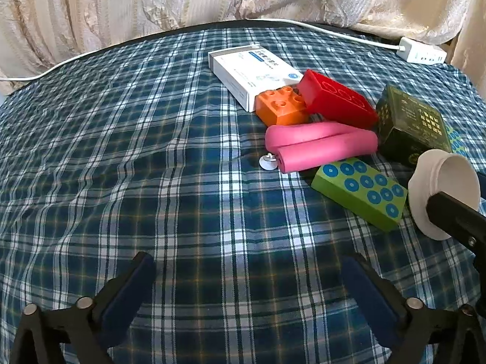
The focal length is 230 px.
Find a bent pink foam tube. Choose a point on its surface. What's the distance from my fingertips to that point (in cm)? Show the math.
Where the fingertips would meet: at (248, 247), depth ≈ 13.1 cm
Bent pink foam tube: at (297, 157), depth ≈ 12.1 cm
Forward = object depth − fingertip depth = 12.1 − 13.1 = -1.0 cm
Right of the fingertips ≈ 2.7 cm
Down from the fingertips ≈ -5.2 cm
Distance = √(forward² + right² + down²) = √((-1.0)² + 2.7² + (-5.2)²) = 5.9 cm
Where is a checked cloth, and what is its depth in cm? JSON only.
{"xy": [126, 152], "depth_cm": 15.8}
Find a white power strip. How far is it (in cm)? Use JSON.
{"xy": [416, 53], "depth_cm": 28.1}
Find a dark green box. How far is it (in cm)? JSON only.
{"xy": [412, 127], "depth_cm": 13.3}
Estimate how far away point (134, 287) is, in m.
0.080
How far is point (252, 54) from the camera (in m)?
0.210
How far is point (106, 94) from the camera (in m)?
0.214
